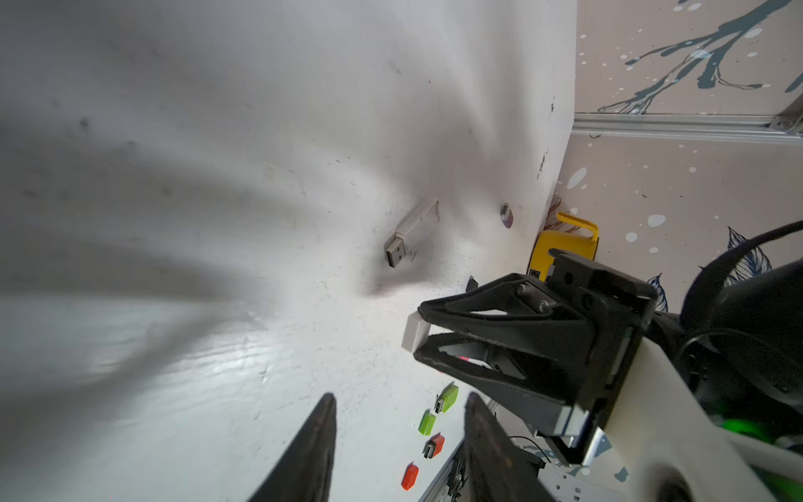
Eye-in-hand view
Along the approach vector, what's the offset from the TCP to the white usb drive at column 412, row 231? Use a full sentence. Looking down the gripper's axis, the fingertips are behind the white usb drive at column 412, row 231 by 10cm.
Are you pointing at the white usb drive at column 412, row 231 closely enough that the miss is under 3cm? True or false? True
